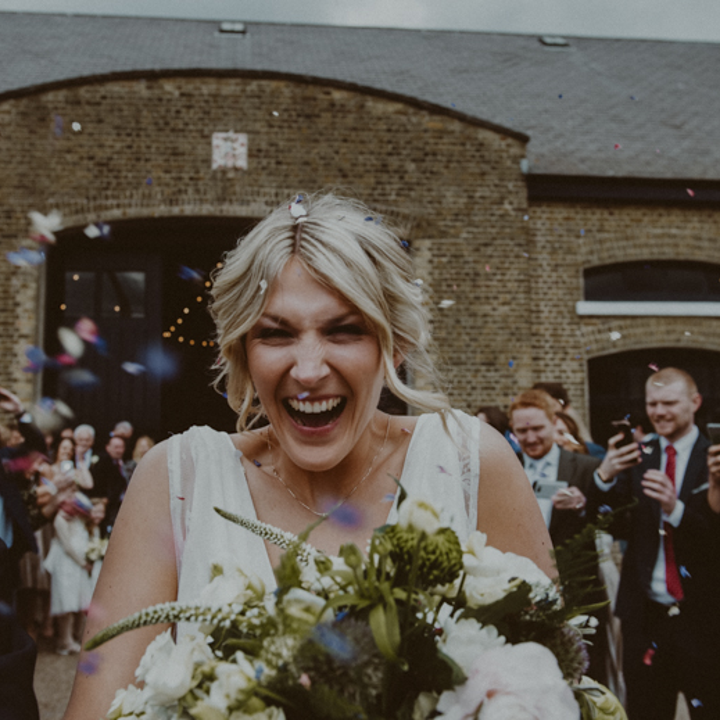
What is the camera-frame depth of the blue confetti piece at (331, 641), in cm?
94.9
